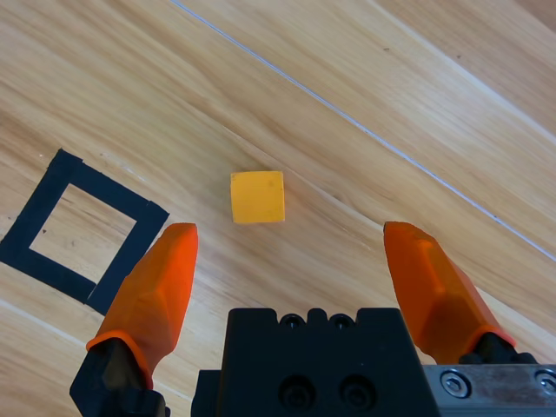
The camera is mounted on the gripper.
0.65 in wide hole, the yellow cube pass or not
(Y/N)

N

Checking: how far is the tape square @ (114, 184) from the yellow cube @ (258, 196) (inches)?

4.9 in

